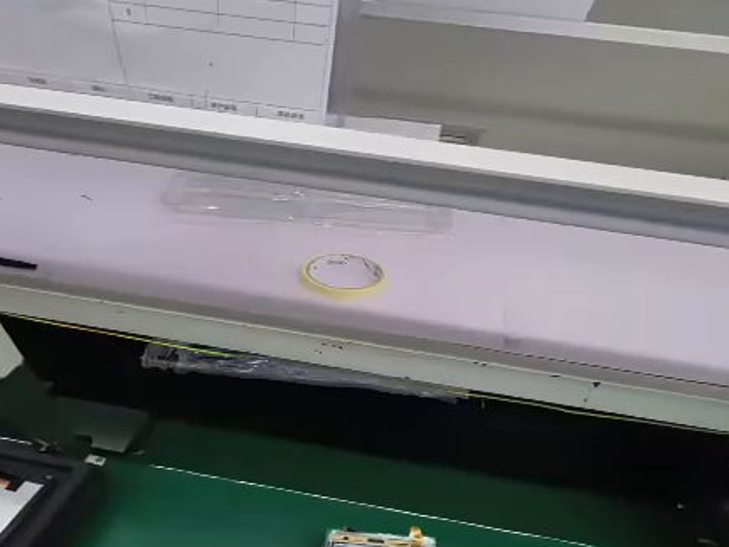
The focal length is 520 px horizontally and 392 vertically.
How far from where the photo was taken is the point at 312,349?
0.484 metres

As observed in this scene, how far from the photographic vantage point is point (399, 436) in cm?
101.1

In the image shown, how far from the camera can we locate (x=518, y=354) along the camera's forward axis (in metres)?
0.490

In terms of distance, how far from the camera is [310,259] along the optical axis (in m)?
0.595

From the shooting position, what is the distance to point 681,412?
18.61 inches

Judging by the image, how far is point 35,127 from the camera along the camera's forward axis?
0.961 feet

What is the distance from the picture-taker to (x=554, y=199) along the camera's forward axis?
0.276m

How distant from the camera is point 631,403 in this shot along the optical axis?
18.64 inches

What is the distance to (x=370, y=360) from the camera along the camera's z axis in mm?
484
